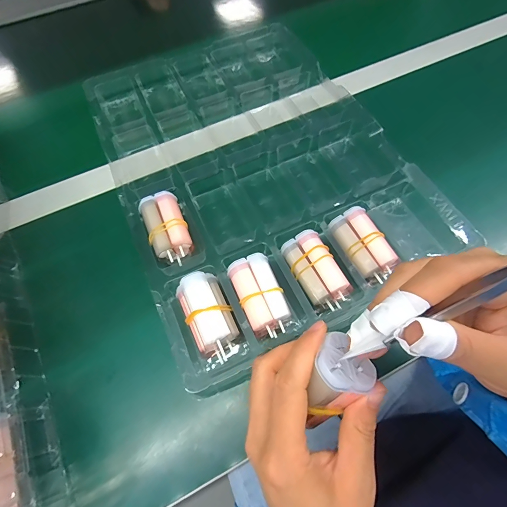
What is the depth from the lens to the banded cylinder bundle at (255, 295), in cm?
26.5
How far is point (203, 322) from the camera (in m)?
0.241
